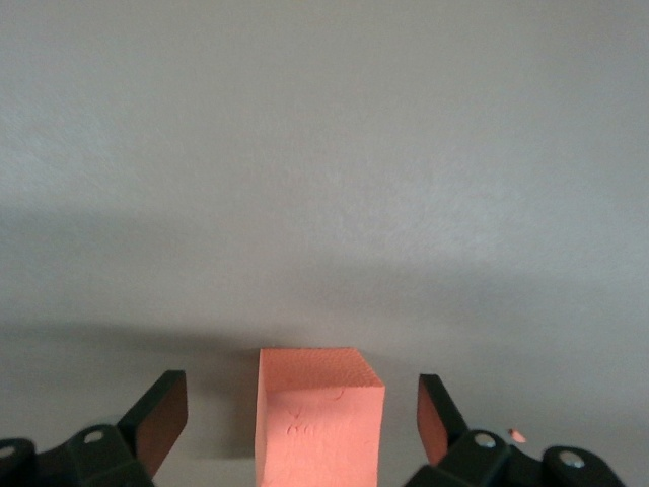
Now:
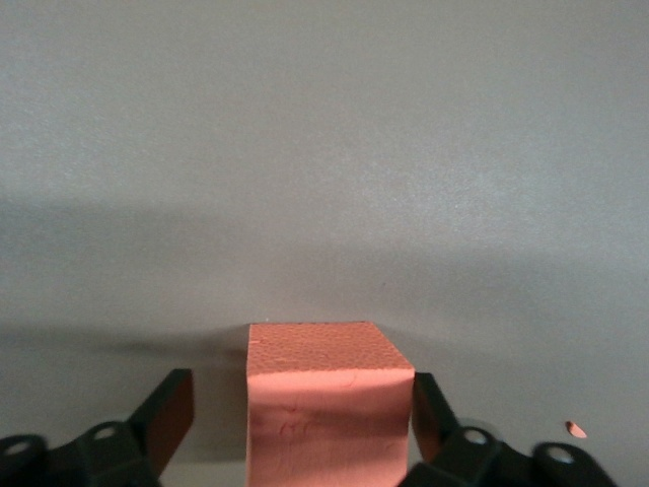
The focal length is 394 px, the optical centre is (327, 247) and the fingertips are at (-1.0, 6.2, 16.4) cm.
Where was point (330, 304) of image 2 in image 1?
[319, 328]
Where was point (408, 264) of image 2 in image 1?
[392, 283]
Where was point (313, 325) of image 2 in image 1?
[309, 350]
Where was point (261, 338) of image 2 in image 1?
[269, 360]
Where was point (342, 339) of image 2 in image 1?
[332, 362]
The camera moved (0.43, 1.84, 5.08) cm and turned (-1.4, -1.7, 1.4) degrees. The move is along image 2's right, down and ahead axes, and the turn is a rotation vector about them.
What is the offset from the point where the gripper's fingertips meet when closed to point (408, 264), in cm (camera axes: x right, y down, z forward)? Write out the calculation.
Match in image 1: (392, 283)
Lens distortion: small
Without the rotation = (392, 283) rotated by (1.4, 1.7, -1.4) degrees = (405, 272)
Disparity in y = 272 − 264 = 8 px, too small to triangulate
Depth by eye ≈ 18.9 cm
Right of the camera = (x − centre x) × depth / focal length = (408 − 327) × 18.9 / 394 = 3.9 cm
Down from the camera = (y − centre y) × depth / focal length = (264 − 247) × 18.9 / 394 = 0.8 cm
From the fingertips = (right, down, depth) − fingertips = (3.9, 0.8, 18.9) − (-1.0, 6.2, 16.4) = (4.9, -5.4, 2.5) cm
Between the fingers? no
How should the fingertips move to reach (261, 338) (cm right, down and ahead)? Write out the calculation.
Match in image 1: (269, 360)
Lens distortion: small
Without the rotation = (269, 360) rotated by (1.4, 1.7, -1.4) degrees = (284, 350)
Disparity in x = 284 − 261 = 23 px
Pixels from centre = 284 − 327 = -43 px
Depth = (focal length × move right − pixels from centre × move ahead) / disparity = (394 × 0.43 − (-43) × 5.08) / 23 = (169.42 − (-218.44)) / 23 = 387.86 / 23 = 16.9 cm
Right of the camera = (x − centre x) × depth / focal length = (261 − 327) × 16.9 / 394 = -2.8 cm
Down from the camera = (y − centre y) × depth / focal length = (338 − 247) × 16.9 / 394 = 3.9 cm
From the fingertips = (right, down, depth) − fingertips = (-2.8, 3.9, 16.9) − (-1.0, 6.2, 16.4) = (-1.8, -2.3, 0.5) cm
Between the fingers? no
